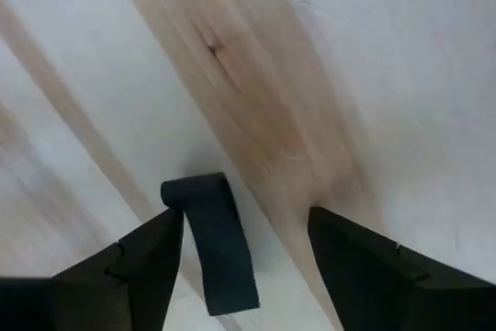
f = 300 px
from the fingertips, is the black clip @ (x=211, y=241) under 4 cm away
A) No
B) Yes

B)

